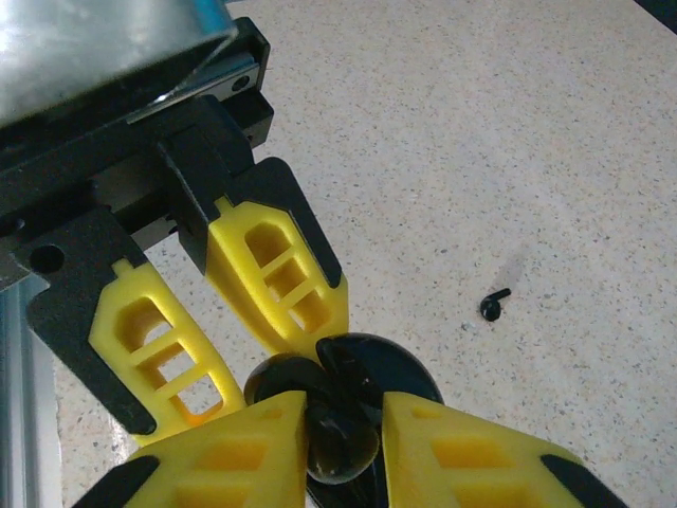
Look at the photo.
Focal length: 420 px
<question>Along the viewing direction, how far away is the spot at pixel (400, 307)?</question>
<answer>0.310 meters.</answer>
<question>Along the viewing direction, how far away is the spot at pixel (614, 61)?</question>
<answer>0.459 meters.</answer>
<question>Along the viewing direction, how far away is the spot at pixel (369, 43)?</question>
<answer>0.461 meters.</answer>
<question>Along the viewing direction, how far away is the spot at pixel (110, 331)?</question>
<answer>0.088 meters.</answer>
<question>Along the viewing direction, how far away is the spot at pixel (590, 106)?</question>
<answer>0.424 meters.</answer>
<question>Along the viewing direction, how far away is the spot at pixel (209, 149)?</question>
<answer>0.099 meters.</answer>
